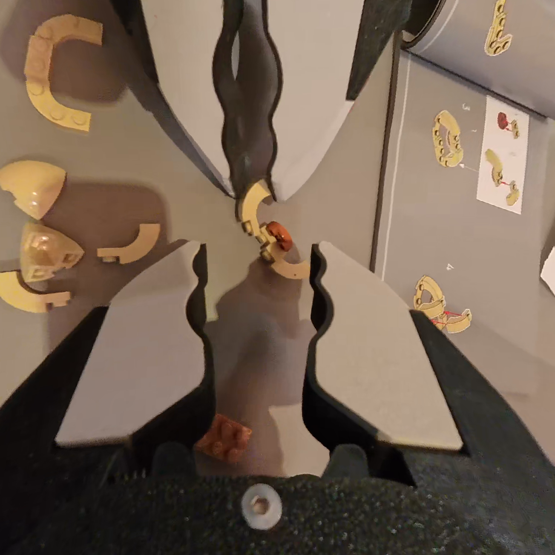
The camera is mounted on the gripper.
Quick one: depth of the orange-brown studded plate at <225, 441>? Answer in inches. 5.9 inches.
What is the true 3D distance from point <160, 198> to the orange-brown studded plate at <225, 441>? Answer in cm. 10.9 centimetres.
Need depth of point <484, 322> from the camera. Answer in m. 0.212 metres.
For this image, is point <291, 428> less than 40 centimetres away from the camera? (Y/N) Y.
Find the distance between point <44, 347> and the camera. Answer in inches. 5.0 inches.
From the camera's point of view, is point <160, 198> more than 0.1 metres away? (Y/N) Y.
